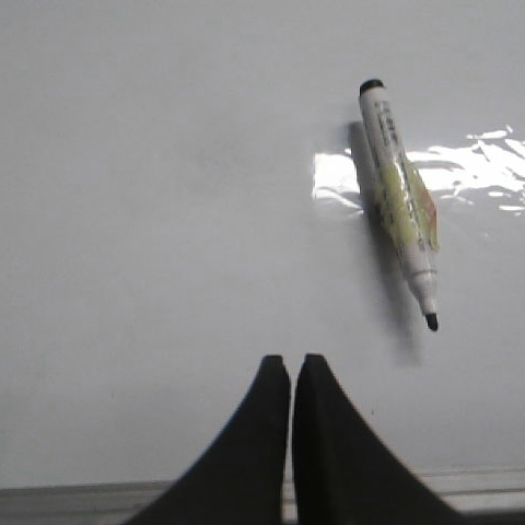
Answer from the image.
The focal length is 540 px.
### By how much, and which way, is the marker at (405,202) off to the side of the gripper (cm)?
right by 6 cm

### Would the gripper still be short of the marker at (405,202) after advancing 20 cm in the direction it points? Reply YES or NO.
NO

